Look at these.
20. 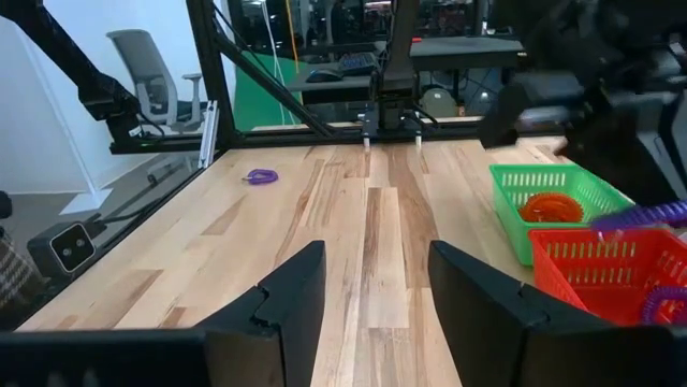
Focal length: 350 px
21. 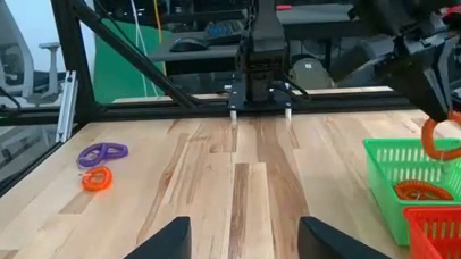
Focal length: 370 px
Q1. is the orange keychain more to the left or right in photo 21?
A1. left

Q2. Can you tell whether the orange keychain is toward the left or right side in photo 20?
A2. right

